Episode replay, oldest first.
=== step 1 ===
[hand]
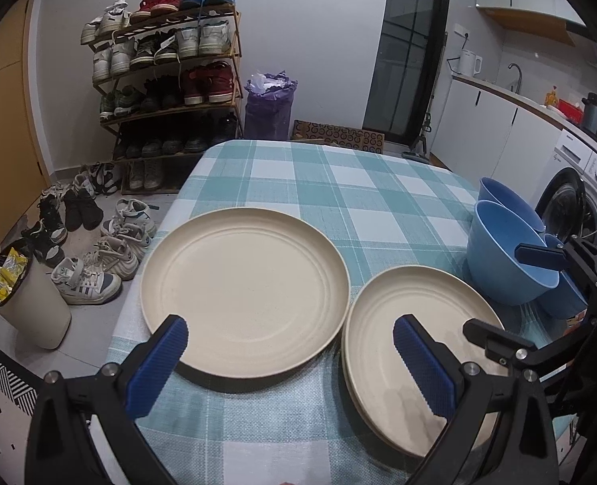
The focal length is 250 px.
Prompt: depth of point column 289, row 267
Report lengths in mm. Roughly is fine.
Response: ~258 millimeters.

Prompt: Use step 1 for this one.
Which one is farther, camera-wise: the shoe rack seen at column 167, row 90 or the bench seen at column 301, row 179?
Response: The shoe rack.

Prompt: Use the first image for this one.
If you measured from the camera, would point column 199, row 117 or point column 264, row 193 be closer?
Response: Point column 264, row 193.

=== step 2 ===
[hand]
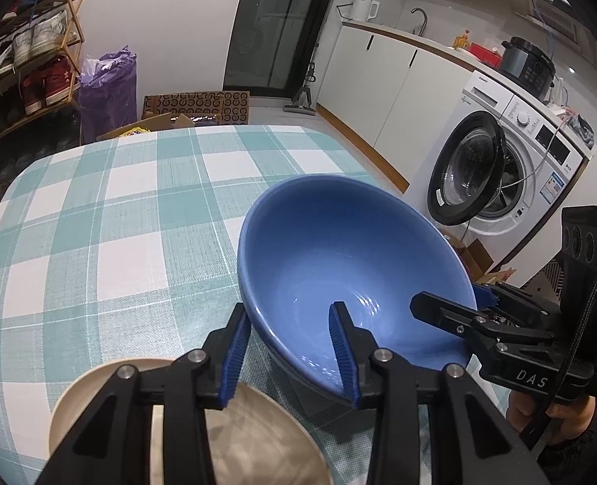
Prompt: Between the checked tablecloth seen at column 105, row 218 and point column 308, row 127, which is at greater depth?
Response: Point column 308, row 127.

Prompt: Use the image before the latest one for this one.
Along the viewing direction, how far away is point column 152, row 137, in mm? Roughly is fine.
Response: ~936 millimeters.

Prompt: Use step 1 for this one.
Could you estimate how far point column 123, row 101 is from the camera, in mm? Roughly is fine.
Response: ~724 millimeters.

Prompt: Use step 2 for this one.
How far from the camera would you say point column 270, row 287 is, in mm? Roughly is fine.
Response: ~162 millimeters.

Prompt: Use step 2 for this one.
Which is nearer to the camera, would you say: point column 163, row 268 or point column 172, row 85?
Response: Point column 163, row 268.

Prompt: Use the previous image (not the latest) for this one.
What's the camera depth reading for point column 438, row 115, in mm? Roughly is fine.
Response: ~1674 millimeters.

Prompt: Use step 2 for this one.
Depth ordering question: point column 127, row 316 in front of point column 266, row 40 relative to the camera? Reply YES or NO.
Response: YES.

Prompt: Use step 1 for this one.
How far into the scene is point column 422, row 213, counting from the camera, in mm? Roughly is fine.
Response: ~395 millimeters.

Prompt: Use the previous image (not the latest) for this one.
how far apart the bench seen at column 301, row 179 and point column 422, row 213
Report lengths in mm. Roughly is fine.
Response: ~223 millimeters.

